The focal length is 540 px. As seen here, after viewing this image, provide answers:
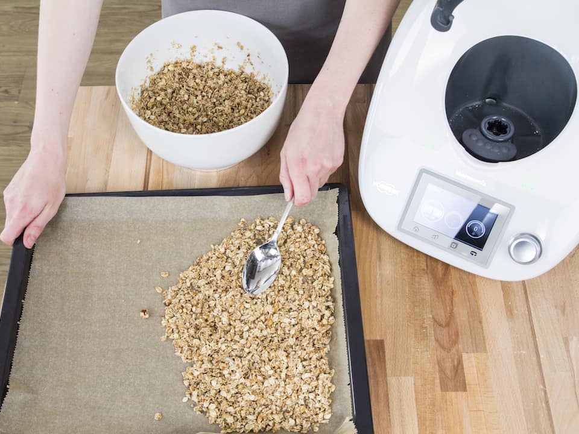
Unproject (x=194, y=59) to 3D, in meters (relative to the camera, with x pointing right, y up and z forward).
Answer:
(-0.19, 0.32, 1.09)

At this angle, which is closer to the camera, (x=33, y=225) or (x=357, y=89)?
(x=33, y=225)

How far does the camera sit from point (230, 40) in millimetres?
1068

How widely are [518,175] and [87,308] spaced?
71cm

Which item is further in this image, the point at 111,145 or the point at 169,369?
the point at 111,145

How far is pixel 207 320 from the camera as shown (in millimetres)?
892

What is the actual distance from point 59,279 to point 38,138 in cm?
25

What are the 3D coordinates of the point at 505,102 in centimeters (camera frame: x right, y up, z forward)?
(35, 19, 88)

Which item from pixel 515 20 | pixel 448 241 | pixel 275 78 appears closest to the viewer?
pixel 515 20

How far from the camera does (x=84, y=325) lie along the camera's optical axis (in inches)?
34.7

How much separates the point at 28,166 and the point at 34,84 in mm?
1427

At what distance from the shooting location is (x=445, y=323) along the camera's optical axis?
0.90 m

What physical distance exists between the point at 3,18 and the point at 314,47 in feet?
5.69

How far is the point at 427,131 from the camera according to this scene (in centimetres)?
81

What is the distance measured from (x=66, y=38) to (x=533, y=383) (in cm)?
97

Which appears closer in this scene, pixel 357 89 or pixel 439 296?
pixel 439 296

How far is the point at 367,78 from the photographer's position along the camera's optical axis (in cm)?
127

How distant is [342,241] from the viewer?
939 mm

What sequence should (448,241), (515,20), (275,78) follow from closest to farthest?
1. (515,20)
2. (448,241)
3. (275,78)

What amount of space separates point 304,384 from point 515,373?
341mm

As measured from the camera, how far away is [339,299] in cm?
89

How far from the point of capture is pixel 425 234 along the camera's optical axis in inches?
35.0

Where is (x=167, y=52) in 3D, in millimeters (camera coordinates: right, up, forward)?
(-239, 324, 1054)
